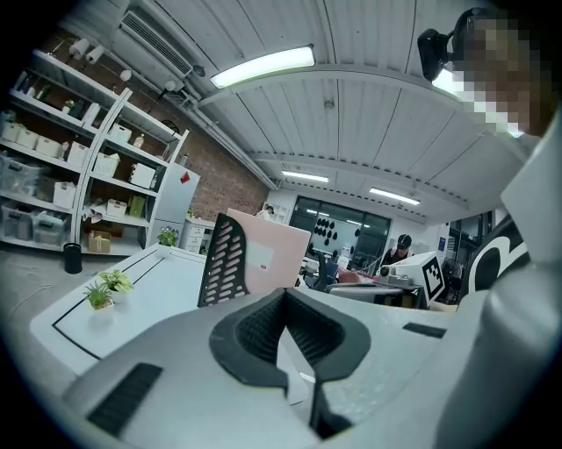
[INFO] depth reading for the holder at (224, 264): 34 cm
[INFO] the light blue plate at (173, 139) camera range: not in the image
